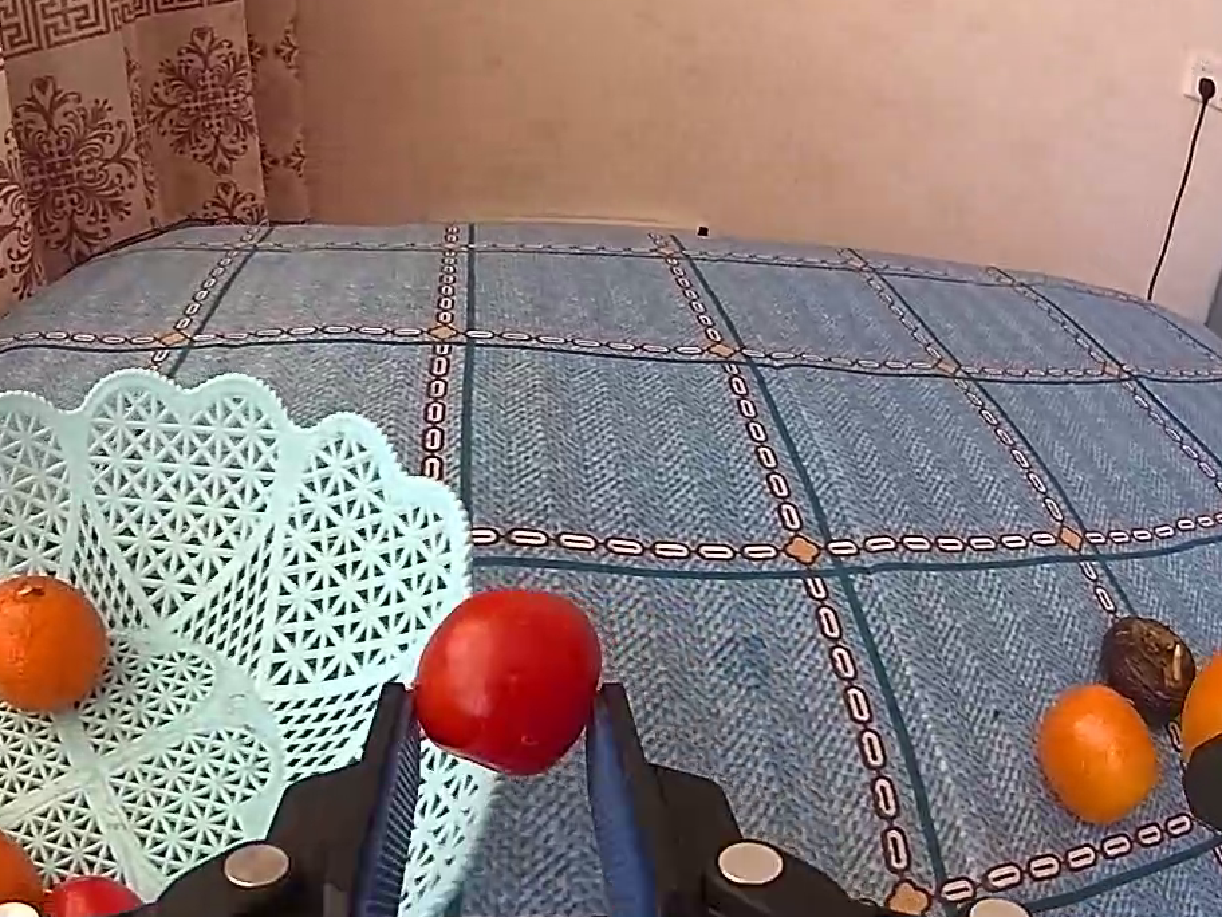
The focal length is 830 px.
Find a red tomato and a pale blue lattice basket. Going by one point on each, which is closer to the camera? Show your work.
Red tomato: at (508, 676), depth ≈ 11.2 cm
Pale blue lattice basket: at (263, 566), depth ≈ 23.4 cm
Compare the depths: 11.2 < 23.4
Closer to the camera: red tomato
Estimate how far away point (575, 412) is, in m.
0.323
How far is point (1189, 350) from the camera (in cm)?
40.9
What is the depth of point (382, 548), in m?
0.215
